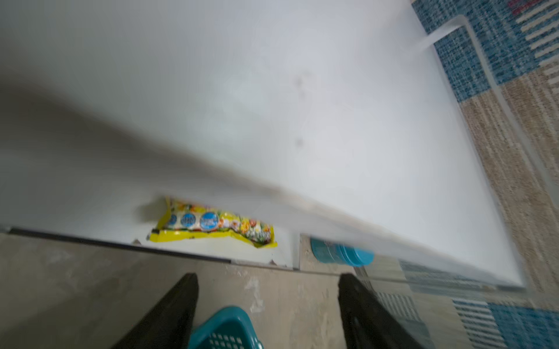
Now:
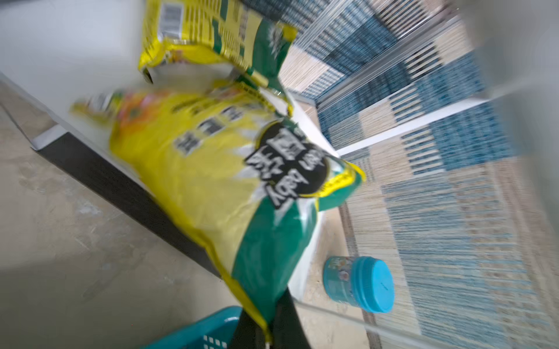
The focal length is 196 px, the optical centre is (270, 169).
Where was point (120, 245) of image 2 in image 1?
[104, 279]
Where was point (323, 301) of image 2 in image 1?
[315, 266]
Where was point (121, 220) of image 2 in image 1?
[98, 256]
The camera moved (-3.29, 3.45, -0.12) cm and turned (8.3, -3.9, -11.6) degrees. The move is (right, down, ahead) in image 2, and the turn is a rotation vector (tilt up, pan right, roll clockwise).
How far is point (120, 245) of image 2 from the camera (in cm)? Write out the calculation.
Match in image 1: (104, 279)
Lens distortion: small, but non-square pixels can throw off triangulation
Estimated depth: about 25.3 cm
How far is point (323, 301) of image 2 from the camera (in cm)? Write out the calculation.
Match in image 1: (315, 266)
Lens distortion: small, but non-square pixels can throw off triangulation
Estimated depth: about 44.4 cm
